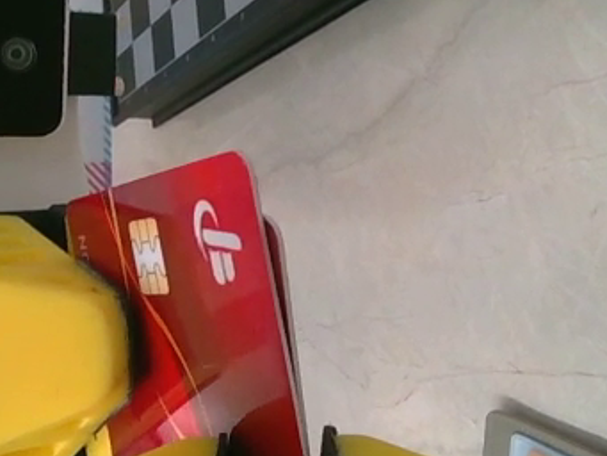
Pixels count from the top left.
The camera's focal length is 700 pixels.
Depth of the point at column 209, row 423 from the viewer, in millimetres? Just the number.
91
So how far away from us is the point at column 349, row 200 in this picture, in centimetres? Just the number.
41.6
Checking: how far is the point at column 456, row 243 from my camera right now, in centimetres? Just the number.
35.1
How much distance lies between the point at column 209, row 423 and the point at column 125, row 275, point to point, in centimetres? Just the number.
2.7
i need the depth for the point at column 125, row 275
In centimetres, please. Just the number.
10.4
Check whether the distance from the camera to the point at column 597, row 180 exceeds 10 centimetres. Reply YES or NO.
YES
